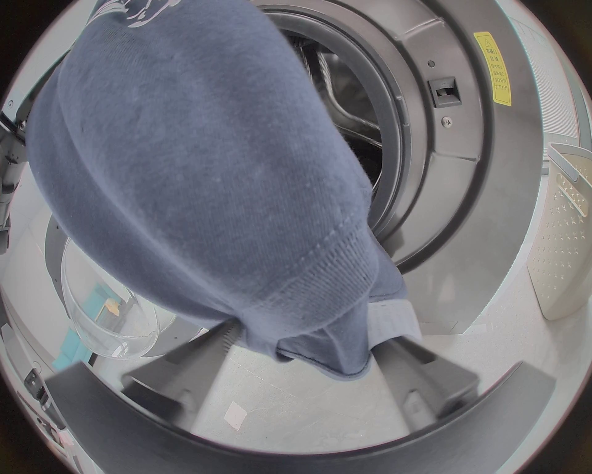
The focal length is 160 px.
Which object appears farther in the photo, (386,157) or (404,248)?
(404,248)

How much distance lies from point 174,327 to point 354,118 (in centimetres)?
62.1

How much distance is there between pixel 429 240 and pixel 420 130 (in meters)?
0.109

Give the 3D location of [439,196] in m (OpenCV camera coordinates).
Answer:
(0.125, -0.035, 0.108)

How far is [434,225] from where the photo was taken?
0.126m

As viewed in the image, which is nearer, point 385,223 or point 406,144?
point 406,144

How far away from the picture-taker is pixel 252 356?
1.536ft

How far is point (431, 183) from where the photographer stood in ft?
0.349

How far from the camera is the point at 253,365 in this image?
43.8 cm

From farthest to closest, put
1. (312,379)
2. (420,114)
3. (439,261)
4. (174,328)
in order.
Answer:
(312,379)
(174,328)
(439,261)
(420,114)

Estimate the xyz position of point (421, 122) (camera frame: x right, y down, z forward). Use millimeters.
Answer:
(91, -83, 82)

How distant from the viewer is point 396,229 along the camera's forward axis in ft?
0.496

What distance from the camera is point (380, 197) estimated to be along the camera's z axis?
136 millimetres

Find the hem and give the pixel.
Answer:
(333,352)

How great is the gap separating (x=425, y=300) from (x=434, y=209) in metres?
0.166

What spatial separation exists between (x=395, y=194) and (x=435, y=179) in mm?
38

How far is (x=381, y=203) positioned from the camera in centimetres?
13.9

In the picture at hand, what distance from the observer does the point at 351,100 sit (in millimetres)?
283
